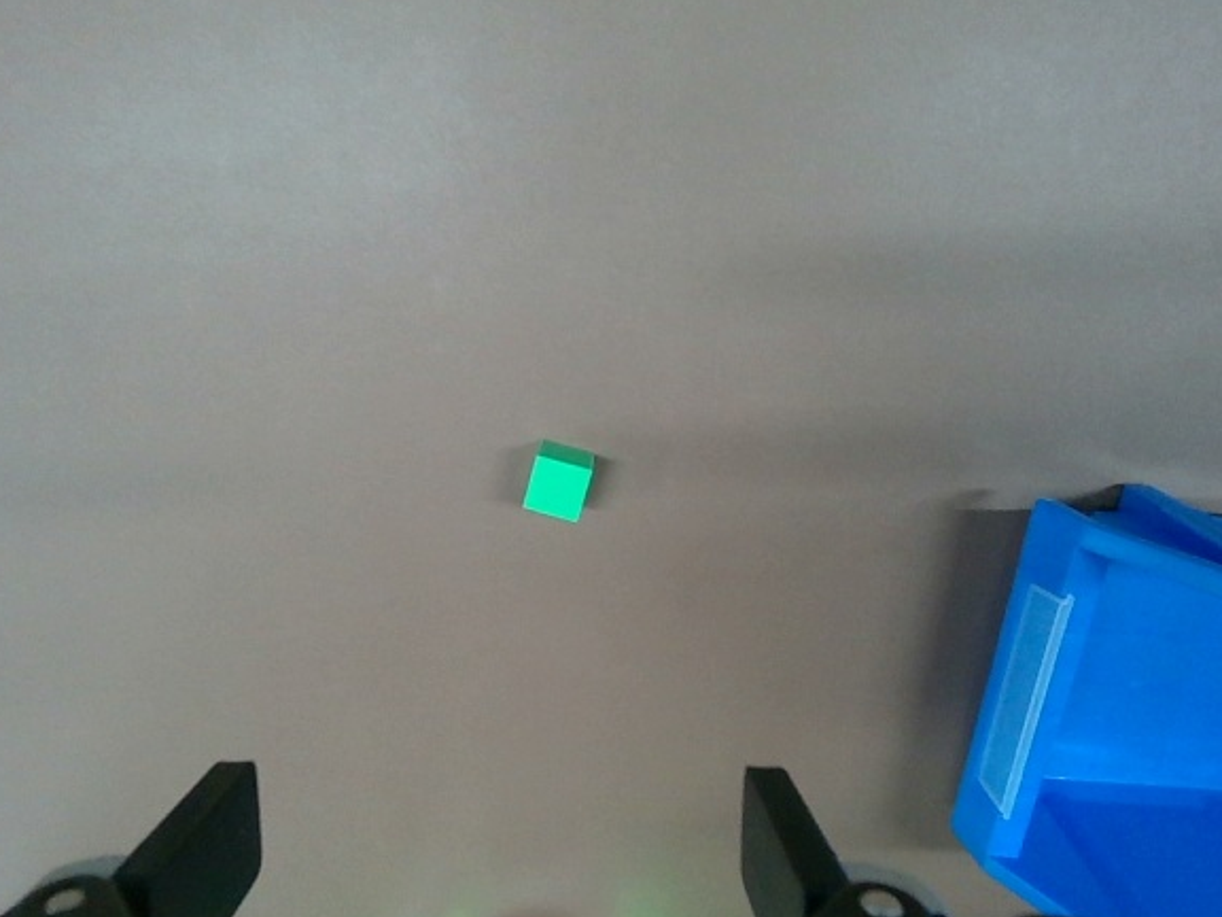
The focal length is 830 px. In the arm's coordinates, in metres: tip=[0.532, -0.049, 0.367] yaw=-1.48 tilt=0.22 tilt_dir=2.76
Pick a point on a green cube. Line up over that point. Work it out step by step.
Green cube: pixel (559, 482)
Spot straight below the gripper: (596, 440)
Offset right in the image ≈ -0.021 m
Offset up in the image ≈ -0.019 m
Image right, in the arm's axes = (cos(yaw), sin(yaw)) = (cos(-1.48), sin(-1.48)) = (0.091, -0.996)
Image up, in the arm's axes = (-sin(yaw), cos(yaw)) = (0.996, 0.091)
Move = offset right × image right + offset up × image up = -0.021 × (0.091, -0.996) + (-0.019) × (0.996, 0.091) = (-0.021, 0.019) m
Goal = tip + move = (0.532, -0.049) + (-0.021, 0.019) = (0.511, -0.030) m
Length of the move = √((-0.021)² + 0.019²) = 0.028 m
Lined up before moving (within 0.02 m)? 0.028 ≥ 0.02, so no
